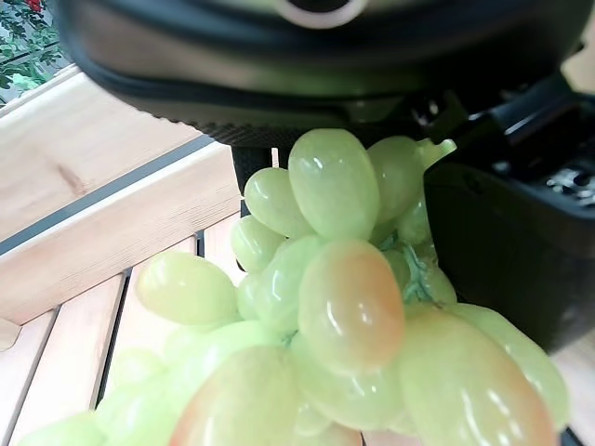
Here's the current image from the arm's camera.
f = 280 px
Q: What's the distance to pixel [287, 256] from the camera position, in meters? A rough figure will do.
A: 0.07 meters
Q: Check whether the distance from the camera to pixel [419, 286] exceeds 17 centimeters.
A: no
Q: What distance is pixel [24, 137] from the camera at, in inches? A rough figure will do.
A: 7 inches
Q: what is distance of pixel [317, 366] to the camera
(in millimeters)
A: 61 millimeters
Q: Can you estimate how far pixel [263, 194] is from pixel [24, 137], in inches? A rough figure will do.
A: 7 inches
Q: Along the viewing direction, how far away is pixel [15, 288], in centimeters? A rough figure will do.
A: 21 centimeters
